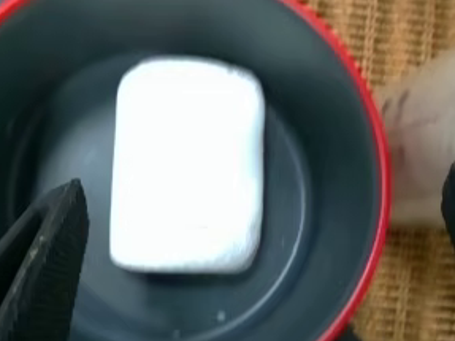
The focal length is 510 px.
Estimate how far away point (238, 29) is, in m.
0.178
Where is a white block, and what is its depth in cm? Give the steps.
Location: (186, 210)
Endpoints: (183, 272), (194, 58)
Size in the image = √((194 − 183)² + (272 − 58)²) = 214 px
True size ≈ 7.5 cm
Depth = focal length × true size / size in the image = 510 × 7.5 / 214 = 17.9 cm
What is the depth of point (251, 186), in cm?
18.3
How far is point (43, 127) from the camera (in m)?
0.188
